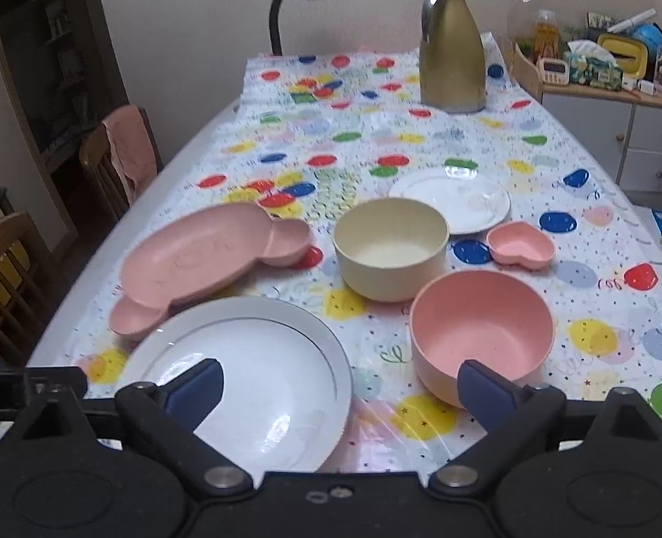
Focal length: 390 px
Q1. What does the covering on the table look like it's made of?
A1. It looks like a thin, shiny plastic sheet.

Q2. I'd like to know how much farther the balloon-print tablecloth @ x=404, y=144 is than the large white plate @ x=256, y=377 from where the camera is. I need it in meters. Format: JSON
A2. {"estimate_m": 0.300}

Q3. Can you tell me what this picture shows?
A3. A robot's gripper faces a long table set with pink and cream bowls, white plates, a pink divided dish and a gold jug.

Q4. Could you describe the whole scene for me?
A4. A long table with a colourful balloon-patterned cover holds white plates, a cream bowl, several pink dishes and a tall gold jug towards the far end. Wooden chairs stand on the left, one with a pink cloth over its back, and a cabinet topped with assorted household items is on the right. Dark gripper parts with blue pads fill the bottom of the view.

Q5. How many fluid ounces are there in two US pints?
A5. Two US pints are 32 US fluid ounces.

